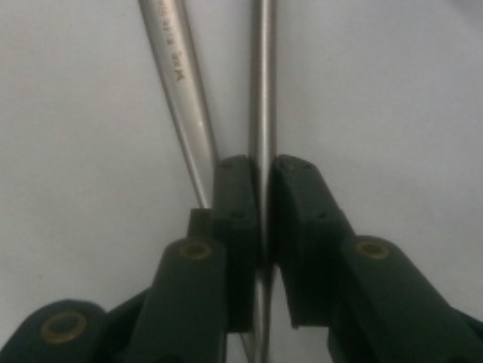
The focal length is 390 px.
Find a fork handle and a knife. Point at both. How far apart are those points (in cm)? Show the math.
Fork handle: at (175, 53), depth ~ 12.0 cm
Knife: at (261, 53), depth ~ 11.1 cm
Difference in the image plane ~ 2.6 cm
Depth difference = 12.0 - 11.1 = 0.9 cm
Straight-line distance = sqrt(difference in the image plane**2 + depth difference**2) = sqrt(2.6**2 + 0.9**2) = 2.8 cm
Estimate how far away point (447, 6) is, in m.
0.115
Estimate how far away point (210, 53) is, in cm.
12.0
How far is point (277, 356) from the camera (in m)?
0.104
